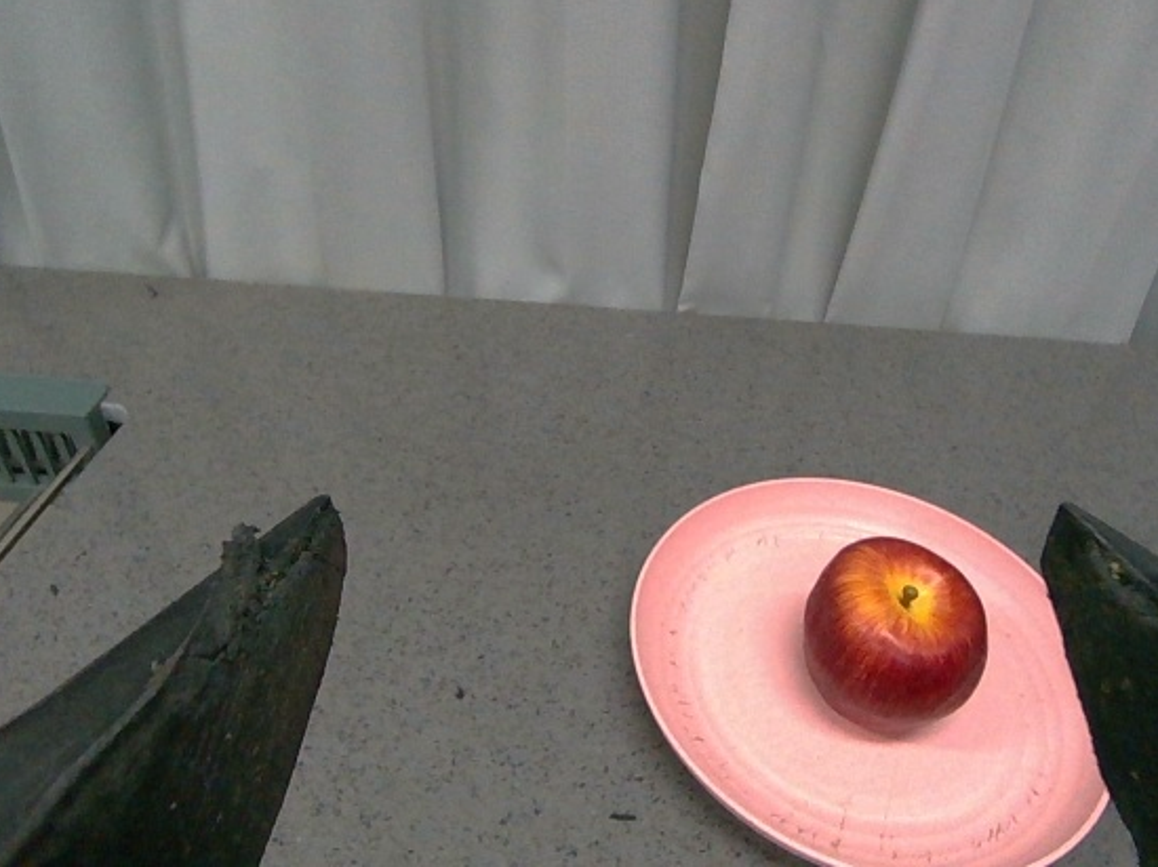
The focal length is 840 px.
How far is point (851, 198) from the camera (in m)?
0.676
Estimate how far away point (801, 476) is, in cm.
55.0
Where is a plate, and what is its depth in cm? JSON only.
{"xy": [996, 788], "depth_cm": 36.7}
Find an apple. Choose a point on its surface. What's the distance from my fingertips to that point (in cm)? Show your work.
Where the fingertips would meet: pixel (694, 527), depth ≈ 10.2 cm
Apple: pixel (893, 619), depth ≈ 35.9 cm
Forward = object depth − fingertip depth = 35.9 − 10.2 = 25.7 cm
Right of the fingertips ≈ 11.2 cm
Down from the fingertips ≈ 8.7 cm
Straight-line distance = √(forward² + right² + down²) = √(25.7² + 11.2² + 8.7²) = 29.4 cm
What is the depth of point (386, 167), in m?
0.668
